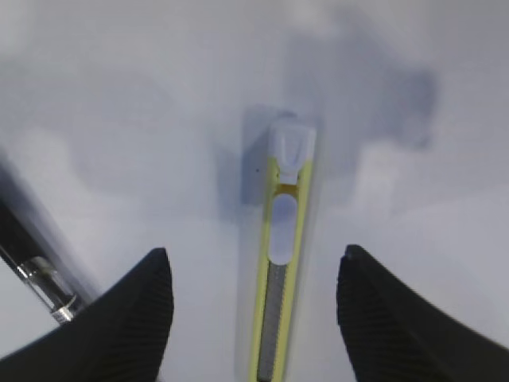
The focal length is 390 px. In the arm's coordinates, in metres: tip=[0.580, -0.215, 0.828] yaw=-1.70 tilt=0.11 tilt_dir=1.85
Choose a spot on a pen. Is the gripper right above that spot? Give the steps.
Pen: pixel (32, 270)
Where the gripper would land: (257, 217)
Gap right in the image: about -0.087 m
Gap up in the image: about -0.024 m
Image right, in the arm's axes = (cos(yaw), sin(yaw)) = (cos(-1.70), sin(-1.70)) = (-0.129, -0.992)
Image up, in the arm's axes = (-sin(yaw), cos(yaw)) = (0.992, -0.129)
Move = gap right * image right + gap up * image up = -0.087 * (-0.129, -0.992) + (-0.024) * (0.992, -0.129) = (-0.013, 0.089) m
New position = tip + move = (0.580, -0.215) + (-0.013, 0.089) = (0.567, -0.126) m
Length of the move = sqrt((-0.013)^2 + 0.089^2) = 0.090 m
Lined up (within 0.02 m)? 0.090 >= 0.02, so no
